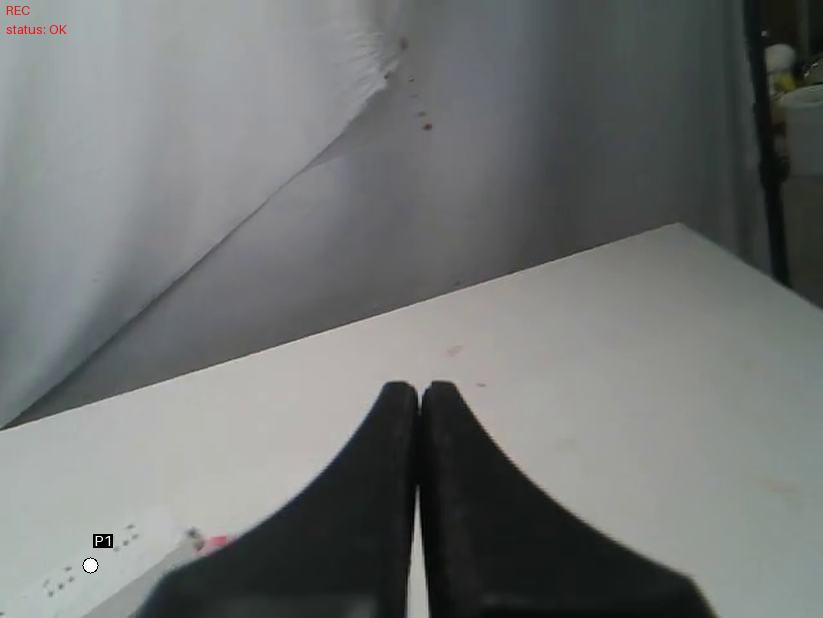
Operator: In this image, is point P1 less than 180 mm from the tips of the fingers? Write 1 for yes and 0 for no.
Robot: 0
